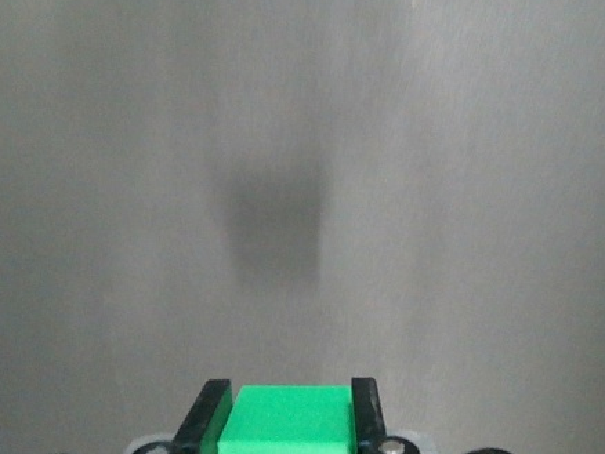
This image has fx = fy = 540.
**I need to know if the spot at pixel (x=246, y=203) is closer than 4.4 in to the camera. (yes/no)**
No.

**I need to know if the spot at pixel (x=421, y=61) is closer than 20 in to the camera. (yes/no)**
Yes.

**I need to know if the spot at pixel (x=511, y=313) is closer than 20 in to the camera. (yes/no)**
Yes.

**I need to know if the spot at pixel (x=7, y=275) is closer than 20 in to the camera. (yes/no)**
Yes.

**I need to know if the spot at pixel (x=587, y=413) is closer than 20 in to the camera. (yes/no)**
Yes.

**I need to know if the spot at pixel (x=334, y=293) is closer than 5.7 in to the camera. (yes/no)**
No.

**If I'm looking through this camera, how far away is the spot at pixel (x=210, y=311)? Round it.**
Approx. 10 in.

**Straight-line distance, the spot at pixel (x=511, y=313) to the spot at pixel (x=334, y=293)? Round it.**
Approx. 3 in.

